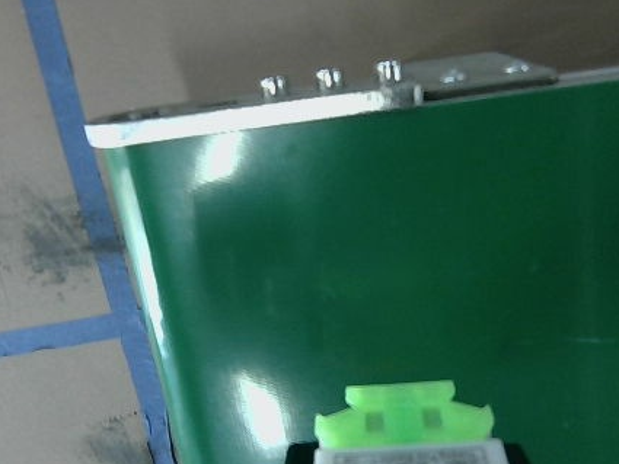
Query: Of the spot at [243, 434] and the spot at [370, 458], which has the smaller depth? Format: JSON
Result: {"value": "spot at [370, 458]"}
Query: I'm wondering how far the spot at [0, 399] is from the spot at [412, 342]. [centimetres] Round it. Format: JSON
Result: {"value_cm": 18}
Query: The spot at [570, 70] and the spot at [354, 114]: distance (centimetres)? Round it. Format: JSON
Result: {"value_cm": 10}
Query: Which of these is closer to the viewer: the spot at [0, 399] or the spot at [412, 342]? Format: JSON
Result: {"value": "spot at [412, 342]"}
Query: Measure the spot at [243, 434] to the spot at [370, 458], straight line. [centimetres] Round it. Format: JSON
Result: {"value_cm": 7}
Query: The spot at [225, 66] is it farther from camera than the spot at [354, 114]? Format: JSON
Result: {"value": true}
